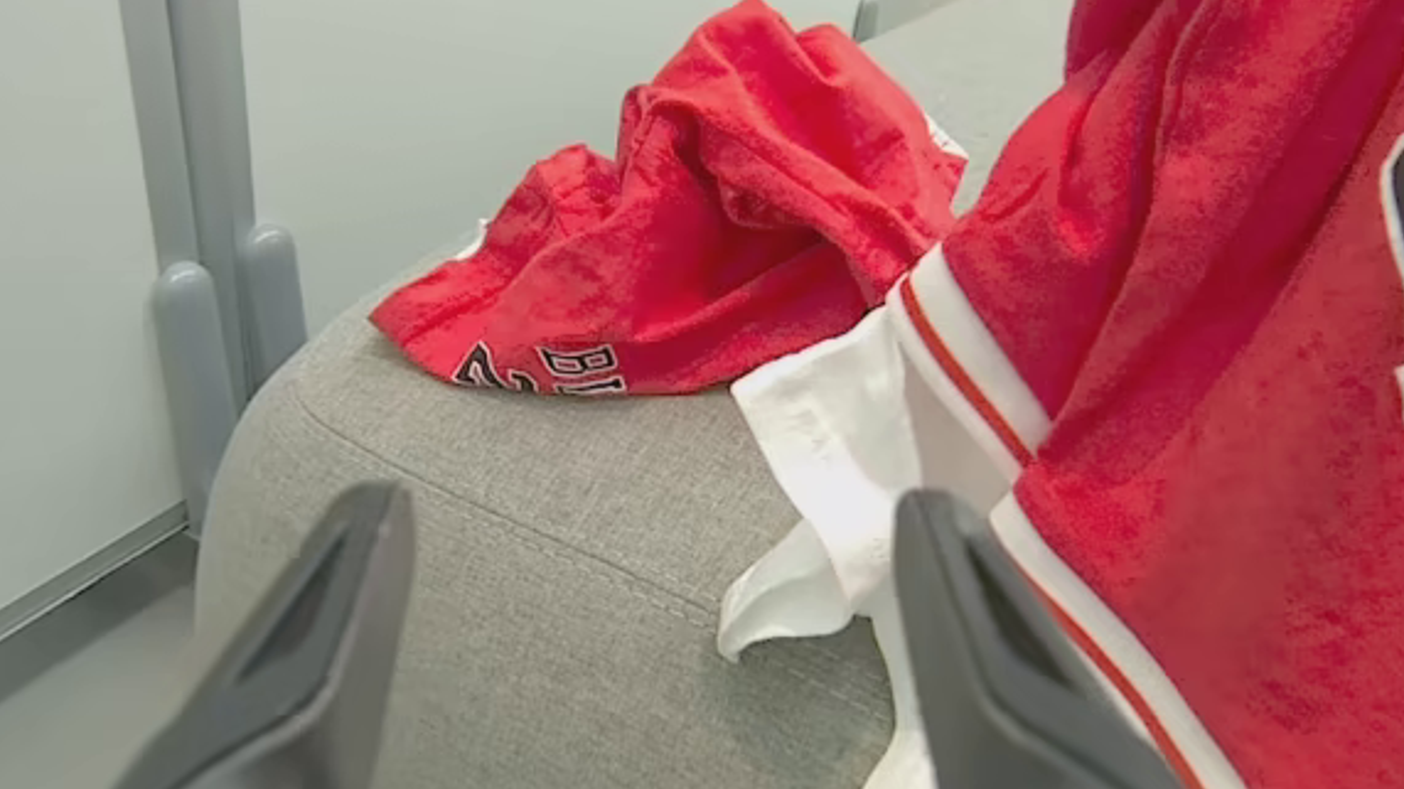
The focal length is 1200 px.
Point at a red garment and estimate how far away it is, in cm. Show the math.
Location: (689, 232)
Opposite edges: (526, 393), (888, 75)
Span in the image = sqrt((888 - 526)**2 + (393 - 75)**2) = 482 px
True span ~ 16.1 cm
Depth = focal length * true span / span in the image = 1200 * 16.1 / 482 = 40.1 cm
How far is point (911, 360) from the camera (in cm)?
27.1
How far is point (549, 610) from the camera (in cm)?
37.0
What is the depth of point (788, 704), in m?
0.337
